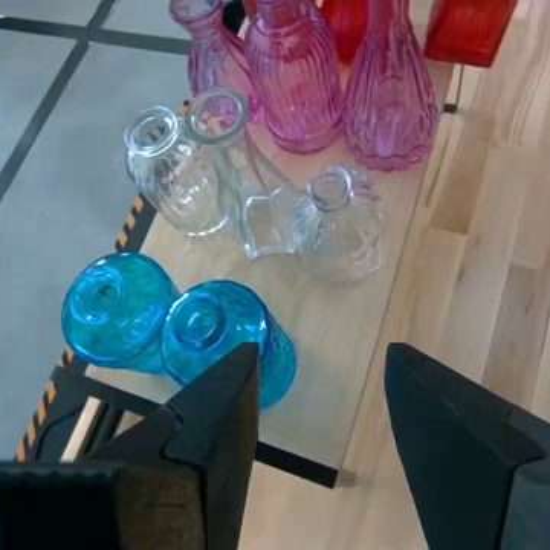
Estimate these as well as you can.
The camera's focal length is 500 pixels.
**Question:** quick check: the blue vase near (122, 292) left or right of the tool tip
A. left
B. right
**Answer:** A

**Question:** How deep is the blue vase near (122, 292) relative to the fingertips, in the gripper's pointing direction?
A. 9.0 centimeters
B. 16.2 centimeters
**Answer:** B

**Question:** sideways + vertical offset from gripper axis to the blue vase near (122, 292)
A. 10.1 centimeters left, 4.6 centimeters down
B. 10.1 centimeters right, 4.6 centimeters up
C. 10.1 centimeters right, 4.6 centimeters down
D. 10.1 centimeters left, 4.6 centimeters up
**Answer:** A

